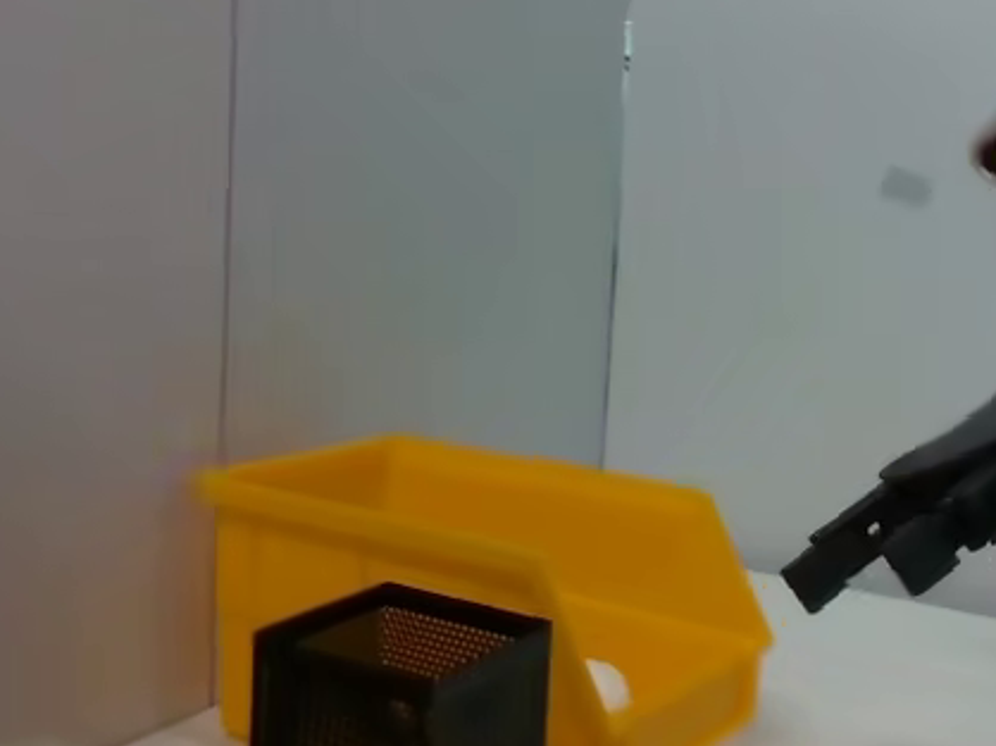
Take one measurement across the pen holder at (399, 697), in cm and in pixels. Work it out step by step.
Real size ≈ 9.6 cm
Opposite edges: (254, 726), (544, 738)
Size in the image = √((544 - 254)² + (738 - 726)²) = 290 px
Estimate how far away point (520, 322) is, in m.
0.907
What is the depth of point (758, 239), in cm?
97.0
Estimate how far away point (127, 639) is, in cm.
63.3
